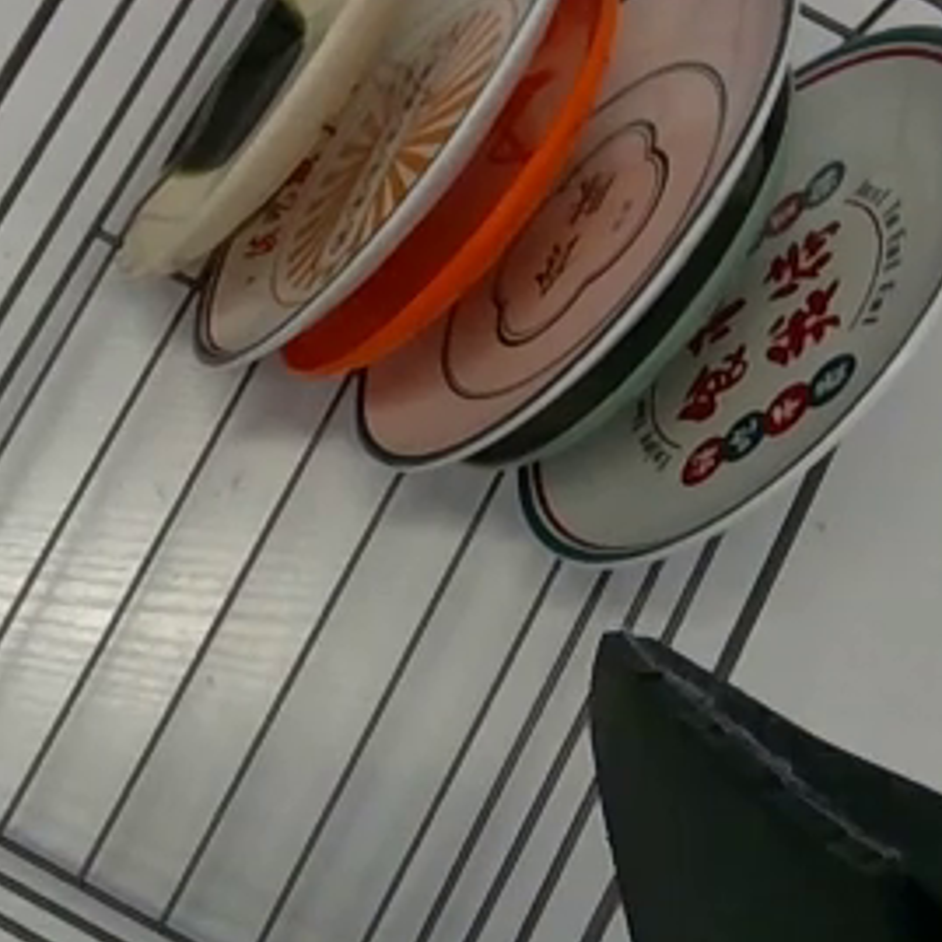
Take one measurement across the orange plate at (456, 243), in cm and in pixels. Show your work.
True size ≈ 12.7 cm
Edge pixels: (341, 372), (619, 3)
Size in the image = √((619 − 341)² + (372 − 3)²) = 462 px
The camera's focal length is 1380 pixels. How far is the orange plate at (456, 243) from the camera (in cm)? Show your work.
Distance from the camera = focal length × true size / size in the image = 1380 × 12.7 / 462 = 37.9 cm
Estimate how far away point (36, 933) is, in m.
0.451
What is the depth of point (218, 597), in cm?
47.0
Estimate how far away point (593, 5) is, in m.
0.382
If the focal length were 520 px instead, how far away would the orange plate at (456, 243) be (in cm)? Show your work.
Distance from the camera = focal length × true size / size in the image = 520 × 12.7 / 462 = 14.3 cm
